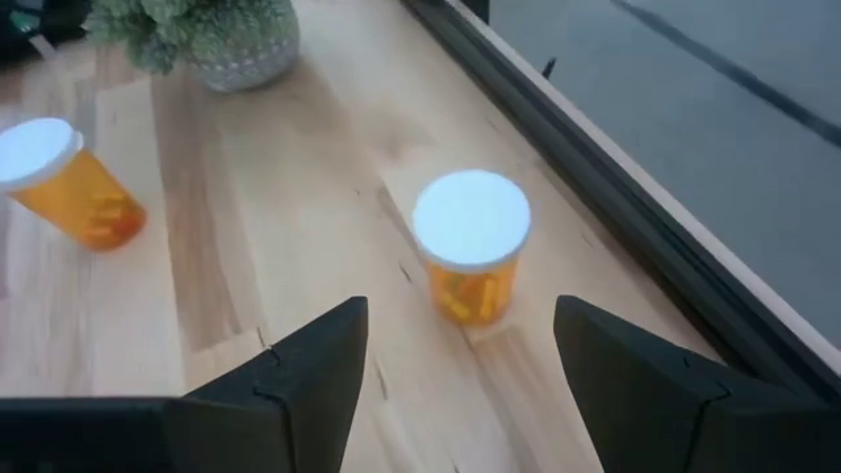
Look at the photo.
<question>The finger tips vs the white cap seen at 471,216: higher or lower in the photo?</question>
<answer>In the photo, the finger tips appear lower than the white cap seen at 471,216.</answer>
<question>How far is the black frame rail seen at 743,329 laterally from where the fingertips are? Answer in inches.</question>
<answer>Maybe 5.0 in right.</answer>
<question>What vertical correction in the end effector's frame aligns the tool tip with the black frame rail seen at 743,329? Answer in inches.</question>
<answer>The gripper's vertical error to the black frame rail seen at 743,329, expressed in its own frame, is 1.7 in down.</answer>
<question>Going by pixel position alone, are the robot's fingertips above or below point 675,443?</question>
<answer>In the image, the robot's fingertips are above point 675,443.</answer>
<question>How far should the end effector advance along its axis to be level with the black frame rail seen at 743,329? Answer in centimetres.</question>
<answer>The black frame rail seen at 743,329 is 6.0 cm ahead.</answer>
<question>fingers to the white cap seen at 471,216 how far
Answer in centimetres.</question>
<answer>It's 6.0 cm.</answer>
